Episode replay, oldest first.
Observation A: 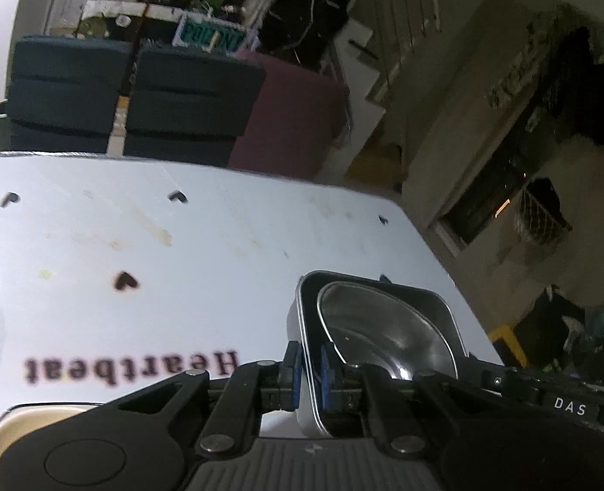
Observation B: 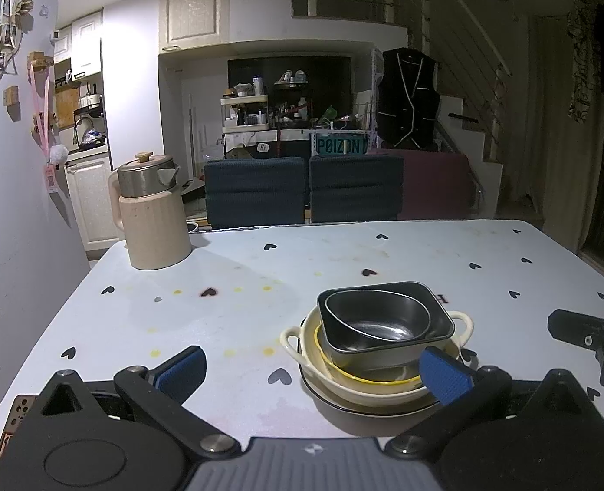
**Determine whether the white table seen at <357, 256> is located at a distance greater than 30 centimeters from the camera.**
Yes.

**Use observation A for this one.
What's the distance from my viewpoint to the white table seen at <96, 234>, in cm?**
Relative to the camera, the white table seen at <96, 234> sits at a depth of 32.8 centimeters.

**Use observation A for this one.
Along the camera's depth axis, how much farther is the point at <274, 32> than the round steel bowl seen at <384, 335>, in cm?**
The distance from the camera to the point at <274, 32> exceeds that to the round steel bowl seen at <384, 335> by 133.8 centimeters.

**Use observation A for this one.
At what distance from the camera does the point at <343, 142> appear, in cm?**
The distance between the lens and the point at <343, 142> is 235.3 centimeters.

